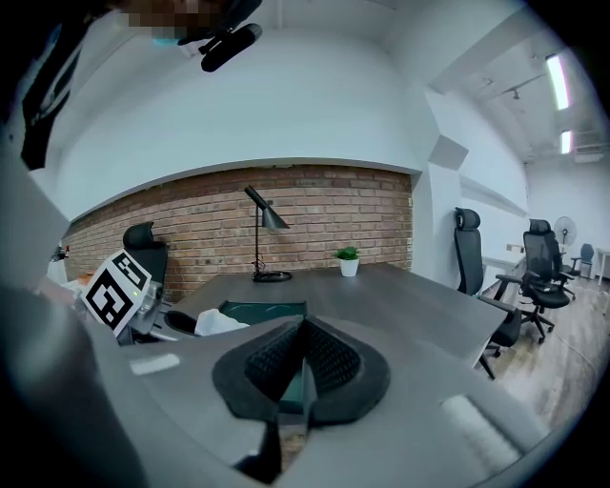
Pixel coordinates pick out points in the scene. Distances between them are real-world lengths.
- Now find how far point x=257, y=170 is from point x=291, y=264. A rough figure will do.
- Approx. 66 centimeters.
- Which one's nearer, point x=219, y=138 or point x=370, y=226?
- Point x=219, y=138.
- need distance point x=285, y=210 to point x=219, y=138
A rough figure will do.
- Approx. 62 centimeters.
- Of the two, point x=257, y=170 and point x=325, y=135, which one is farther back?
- Point x=257, y=170.
